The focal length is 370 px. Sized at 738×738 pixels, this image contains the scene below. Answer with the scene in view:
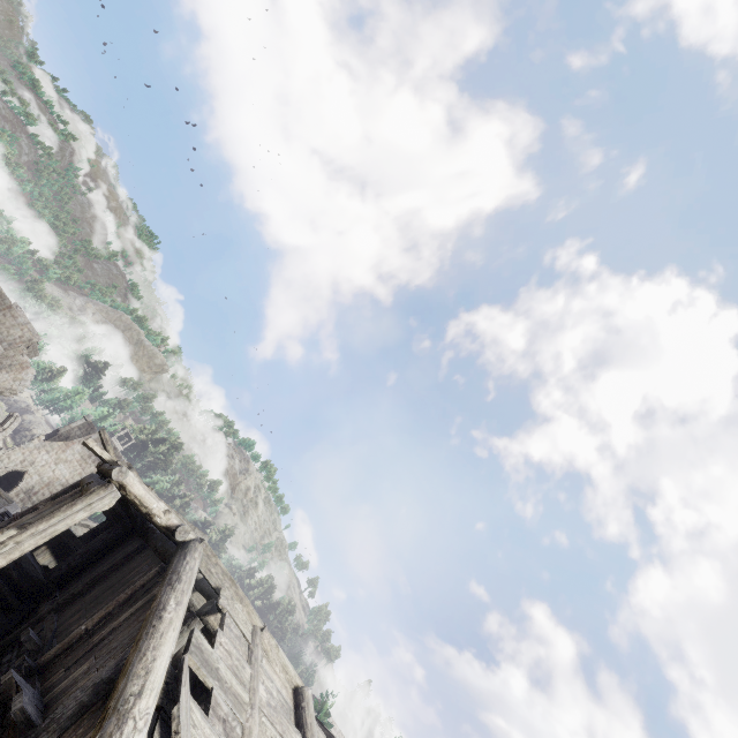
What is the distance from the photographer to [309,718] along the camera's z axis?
831cm

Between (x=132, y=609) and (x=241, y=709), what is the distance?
8.84 ft

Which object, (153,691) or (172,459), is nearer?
(153,691)

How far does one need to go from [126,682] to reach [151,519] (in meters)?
3.72

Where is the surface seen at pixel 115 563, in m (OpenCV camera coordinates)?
(-6.38, 4.90, 9.30)

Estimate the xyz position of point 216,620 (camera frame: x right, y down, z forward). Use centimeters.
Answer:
(-428, 705, 1033)

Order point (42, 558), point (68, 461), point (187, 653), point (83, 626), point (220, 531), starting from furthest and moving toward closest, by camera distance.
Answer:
1. point (220, 531)
2. point (68, 461)
3. point (42, 558)
4. point (83, 626)
5. point (187, 653)

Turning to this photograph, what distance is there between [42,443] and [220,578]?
3159cm

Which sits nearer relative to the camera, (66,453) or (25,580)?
(25,580)

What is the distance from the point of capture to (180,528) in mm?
8164

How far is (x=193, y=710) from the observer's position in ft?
18.0

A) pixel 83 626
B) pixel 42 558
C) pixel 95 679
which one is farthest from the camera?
pixel 42 558

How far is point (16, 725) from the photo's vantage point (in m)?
5.07

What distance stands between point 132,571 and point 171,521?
5.74 feet

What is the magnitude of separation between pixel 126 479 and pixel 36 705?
11.8 ft

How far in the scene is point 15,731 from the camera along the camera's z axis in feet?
16.3

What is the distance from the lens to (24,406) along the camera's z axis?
73750 mm

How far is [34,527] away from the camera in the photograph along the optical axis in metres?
6.88

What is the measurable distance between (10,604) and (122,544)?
2.58 metres

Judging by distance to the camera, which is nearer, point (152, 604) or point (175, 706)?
point (175, 706)

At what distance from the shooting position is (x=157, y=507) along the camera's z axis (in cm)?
813

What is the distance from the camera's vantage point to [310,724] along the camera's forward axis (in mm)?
8188

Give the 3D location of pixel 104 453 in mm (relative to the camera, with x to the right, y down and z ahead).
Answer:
(-5889, 1886, 8211)
